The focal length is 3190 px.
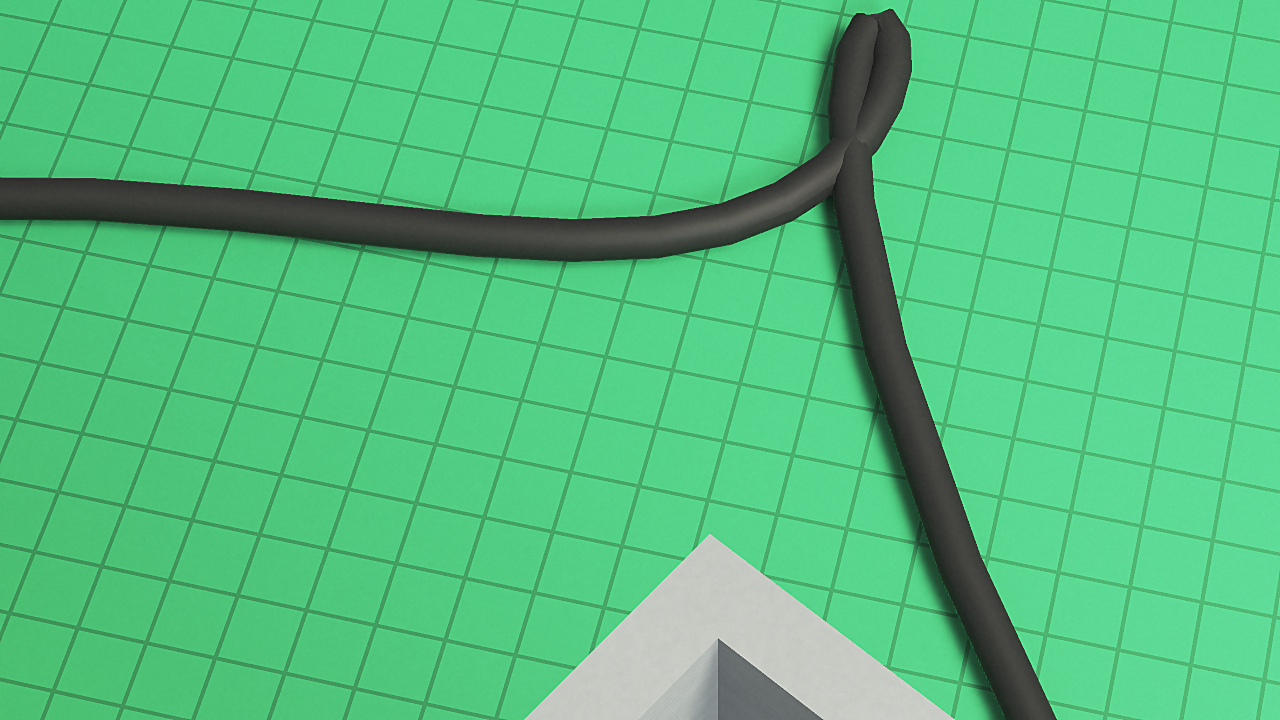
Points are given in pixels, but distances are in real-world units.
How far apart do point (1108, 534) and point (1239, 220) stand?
2.17 inches

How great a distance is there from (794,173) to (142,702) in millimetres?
117

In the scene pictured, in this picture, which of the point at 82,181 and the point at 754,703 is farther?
the point at 82,181

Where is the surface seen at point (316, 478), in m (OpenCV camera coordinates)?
(-0.043, 0.016, 0.429)

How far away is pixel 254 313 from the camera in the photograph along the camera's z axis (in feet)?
1.454

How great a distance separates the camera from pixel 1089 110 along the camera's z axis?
1.507 ft

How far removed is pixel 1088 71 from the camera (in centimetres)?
46.3

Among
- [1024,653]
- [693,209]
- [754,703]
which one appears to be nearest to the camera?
[754,703]

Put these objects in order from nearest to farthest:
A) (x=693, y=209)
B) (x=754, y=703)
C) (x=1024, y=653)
(x=754, y=703) → (x=1024, y=653) → (x=693, y=209)

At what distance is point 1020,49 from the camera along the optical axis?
0.466 metres

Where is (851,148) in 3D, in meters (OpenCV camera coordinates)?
(0.030, -0.030, 0.449)

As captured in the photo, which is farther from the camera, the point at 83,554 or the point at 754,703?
the point at 83,554

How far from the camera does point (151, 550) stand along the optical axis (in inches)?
16.66

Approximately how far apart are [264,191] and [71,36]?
45mm

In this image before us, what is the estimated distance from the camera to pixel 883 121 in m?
0.453

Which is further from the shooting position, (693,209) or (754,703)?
(693,209)

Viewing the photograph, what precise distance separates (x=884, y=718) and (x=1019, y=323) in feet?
0.742

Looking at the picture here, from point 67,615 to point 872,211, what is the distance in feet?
0.403

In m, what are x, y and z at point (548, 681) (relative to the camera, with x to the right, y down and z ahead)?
(-0.012, 0.041, 0.411)

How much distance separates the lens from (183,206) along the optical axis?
0.447 meters

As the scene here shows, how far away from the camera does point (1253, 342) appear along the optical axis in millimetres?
437

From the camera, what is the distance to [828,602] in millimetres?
417

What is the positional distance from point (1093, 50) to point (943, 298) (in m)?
0.049
